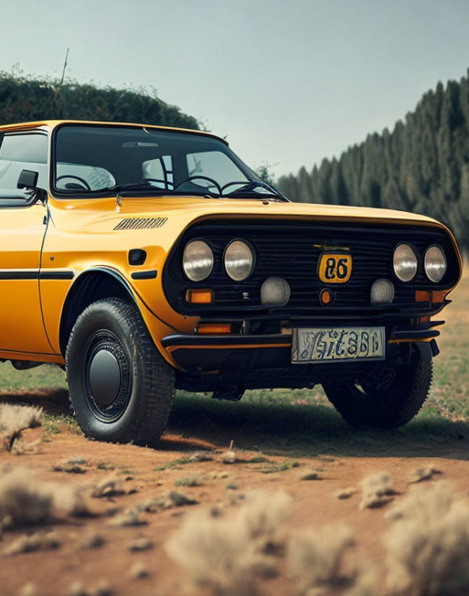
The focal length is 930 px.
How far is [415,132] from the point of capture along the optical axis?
4685 cm

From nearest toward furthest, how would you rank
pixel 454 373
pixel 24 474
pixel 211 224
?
pixel 24 474
pixel 211 224
pixel 454 373

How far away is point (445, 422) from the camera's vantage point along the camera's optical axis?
7.43 metres

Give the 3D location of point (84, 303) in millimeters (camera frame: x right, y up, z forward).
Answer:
(-971, -39, 5994)

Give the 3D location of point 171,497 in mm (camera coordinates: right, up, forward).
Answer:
(-269, -850, 3982)

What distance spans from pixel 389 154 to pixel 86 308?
4766cm

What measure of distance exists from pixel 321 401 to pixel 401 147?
141 ft

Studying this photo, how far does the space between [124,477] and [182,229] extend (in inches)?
53.7

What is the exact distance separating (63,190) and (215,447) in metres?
2.05

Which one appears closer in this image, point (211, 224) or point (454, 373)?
point (211, 224)

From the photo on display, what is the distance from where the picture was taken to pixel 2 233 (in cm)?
665

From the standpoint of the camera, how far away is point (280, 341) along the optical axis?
211 inches

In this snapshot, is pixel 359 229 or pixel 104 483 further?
pixel 359 229

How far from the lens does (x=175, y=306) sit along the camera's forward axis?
5151mm

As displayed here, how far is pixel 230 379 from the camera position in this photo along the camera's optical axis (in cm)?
551

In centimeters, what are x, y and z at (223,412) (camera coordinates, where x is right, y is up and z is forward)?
(-9, -95, 777)

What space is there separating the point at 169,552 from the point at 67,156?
4.02m

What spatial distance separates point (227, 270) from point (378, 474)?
155 cm

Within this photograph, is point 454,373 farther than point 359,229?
Yes

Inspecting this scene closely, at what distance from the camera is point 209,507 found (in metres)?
3.88

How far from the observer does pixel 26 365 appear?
7707 mm

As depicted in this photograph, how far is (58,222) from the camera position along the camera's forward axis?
6.12m

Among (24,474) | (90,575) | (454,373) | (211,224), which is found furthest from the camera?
(454,373)
